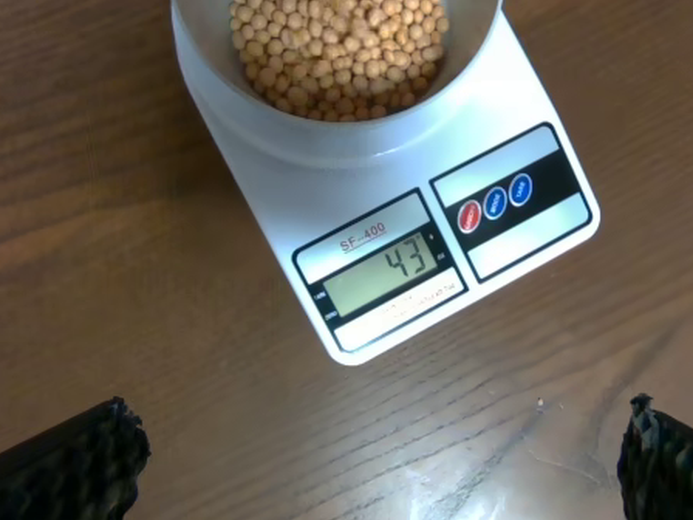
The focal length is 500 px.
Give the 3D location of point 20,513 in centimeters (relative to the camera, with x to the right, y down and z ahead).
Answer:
(-4.4, 3.4, 7.1)

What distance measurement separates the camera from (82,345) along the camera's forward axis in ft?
0.824

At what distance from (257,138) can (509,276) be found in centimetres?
13.3

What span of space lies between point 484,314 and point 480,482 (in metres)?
0.084

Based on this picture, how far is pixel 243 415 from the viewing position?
0.250 meters

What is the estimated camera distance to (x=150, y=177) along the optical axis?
0.256 m

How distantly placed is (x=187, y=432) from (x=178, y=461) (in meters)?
0.015

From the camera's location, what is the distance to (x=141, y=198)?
256 mm

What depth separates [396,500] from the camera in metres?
0.248

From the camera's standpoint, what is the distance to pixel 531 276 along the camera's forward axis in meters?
0.255

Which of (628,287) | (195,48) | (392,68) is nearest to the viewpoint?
(195,48)

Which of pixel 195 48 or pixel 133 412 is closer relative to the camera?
pixel 195 48

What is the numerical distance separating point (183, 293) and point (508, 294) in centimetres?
16.3

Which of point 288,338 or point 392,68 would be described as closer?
point 392,68

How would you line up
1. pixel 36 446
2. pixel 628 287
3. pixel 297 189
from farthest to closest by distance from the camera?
pixel 628 287 → pixel 297 189 → pixel 36 446

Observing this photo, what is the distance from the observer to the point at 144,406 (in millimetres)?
250

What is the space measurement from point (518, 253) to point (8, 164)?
25.2 cm

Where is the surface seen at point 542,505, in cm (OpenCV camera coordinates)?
(10.0, 12.6, 24.8)

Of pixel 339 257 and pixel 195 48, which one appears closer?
pixel 195 48

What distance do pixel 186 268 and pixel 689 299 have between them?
0.862 ft

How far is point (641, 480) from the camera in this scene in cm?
8.9

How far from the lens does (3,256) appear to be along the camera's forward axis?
253 millimetres

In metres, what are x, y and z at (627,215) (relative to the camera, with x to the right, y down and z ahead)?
(0.150, -0.024, 0.257)
